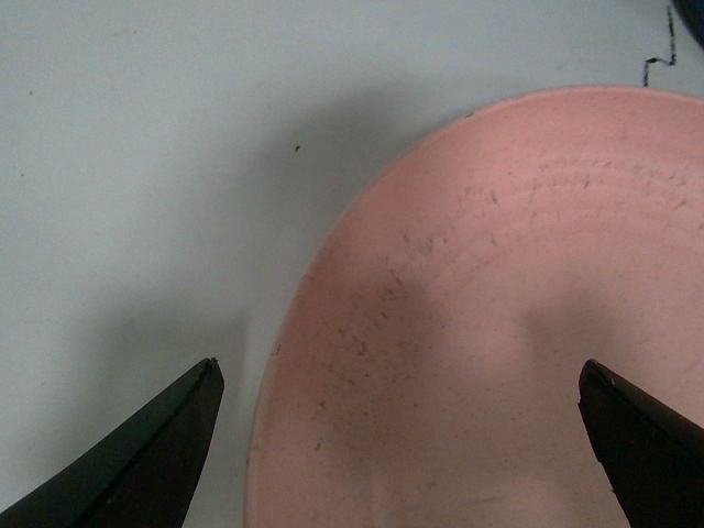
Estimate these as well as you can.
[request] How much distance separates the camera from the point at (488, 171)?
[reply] Approximately 14 cm
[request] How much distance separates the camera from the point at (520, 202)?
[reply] Approximately 15 cm
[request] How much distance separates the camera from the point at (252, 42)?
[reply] Approximately 16 cm
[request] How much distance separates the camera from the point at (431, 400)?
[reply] Approximately 13 cm
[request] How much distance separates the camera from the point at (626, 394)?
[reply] Approximately 9 cm
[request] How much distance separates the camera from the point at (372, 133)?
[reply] Approximately 15 cm
